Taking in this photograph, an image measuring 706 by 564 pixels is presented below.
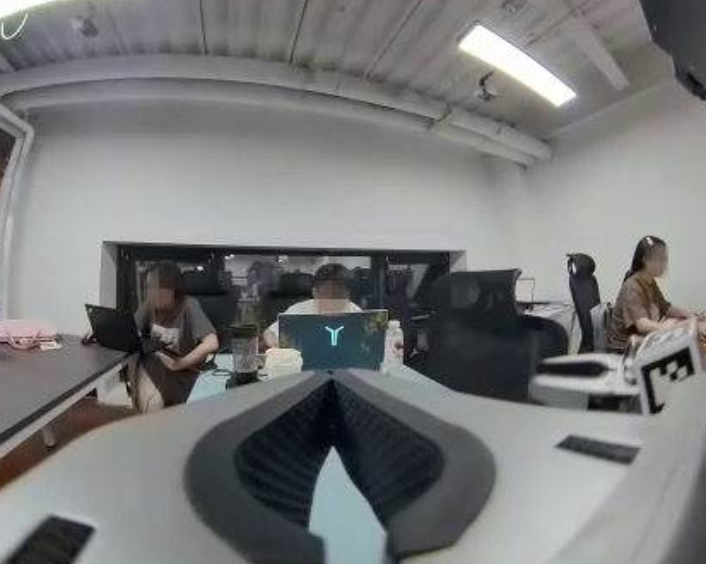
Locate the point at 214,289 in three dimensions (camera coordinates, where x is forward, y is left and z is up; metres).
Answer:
(1.730, 1.011, -0.077)

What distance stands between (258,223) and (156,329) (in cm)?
115.3

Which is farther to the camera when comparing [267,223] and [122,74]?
[267,223]

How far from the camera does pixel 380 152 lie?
2410mm

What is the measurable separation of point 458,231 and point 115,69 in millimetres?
3449

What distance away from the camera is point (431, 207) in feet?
8.78

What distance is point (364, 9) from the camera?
1.24 metres

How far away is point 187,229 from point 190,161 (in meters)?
0.59

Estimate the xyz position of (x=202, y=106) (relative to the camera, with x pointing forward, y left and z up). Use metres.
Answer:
(1.707, 1.297, 1.542)

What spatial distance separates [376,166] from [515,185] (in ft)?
6.13

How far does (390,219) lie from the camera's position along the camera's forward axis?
2.49 metres

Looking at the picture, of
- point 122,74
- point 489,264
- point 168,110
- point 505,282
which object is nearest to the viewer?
point 505,282

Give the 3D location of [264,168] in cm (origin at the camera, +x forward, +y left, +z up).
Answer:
(197.5, 74.7, 97.3)

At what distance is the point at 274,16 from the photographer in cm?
119.5

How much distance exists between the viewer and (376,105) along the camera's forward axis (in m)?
1.83

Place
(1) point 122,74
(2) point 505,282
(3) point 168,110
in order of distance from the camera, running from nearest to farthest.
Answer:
(2) point 505,282 < (1) point 122,74 < (3) point 168,110

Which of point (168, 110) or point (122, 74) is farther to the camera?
point (168, 110)

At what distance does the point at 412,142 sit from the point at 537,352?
2.61 metres

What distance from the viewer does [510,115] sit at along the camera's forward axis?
98.64 inches

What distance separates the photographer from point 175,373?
3.753ft

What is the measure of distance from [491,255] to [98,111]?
446.0 centimetres

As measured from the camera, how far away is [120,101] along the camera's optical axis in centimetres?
138.0

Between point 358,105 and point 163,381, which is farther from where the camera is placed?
point 358,105
